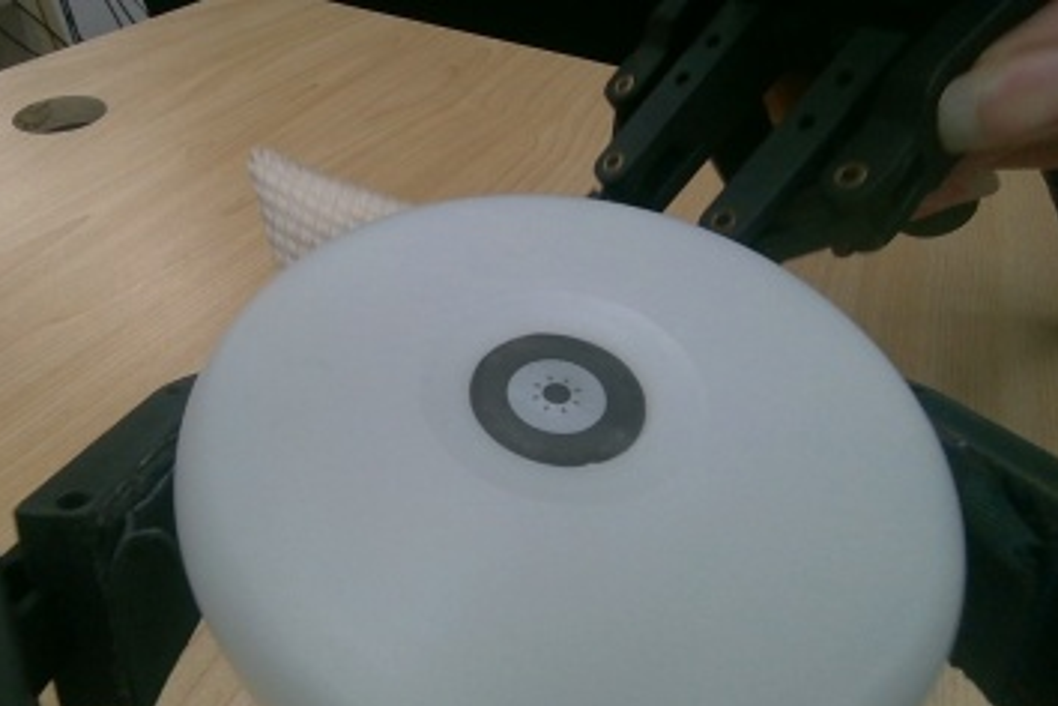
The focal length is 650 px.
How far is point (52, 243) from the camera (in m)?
0.288
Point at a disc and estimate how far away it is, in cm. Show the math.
Position in the image: (563, 495)
Endpoints: (180, 457), (939, 457)
Apparent span = 939 - 180 = 759 px
Physical span: about 7.4 cm
Distance from the camera = focal length * physical span / apparent span = 650 * 7.4 / 759 = 6.3 cm
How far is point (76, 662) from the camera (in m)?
0.068
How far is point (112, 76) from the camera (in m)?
0.414
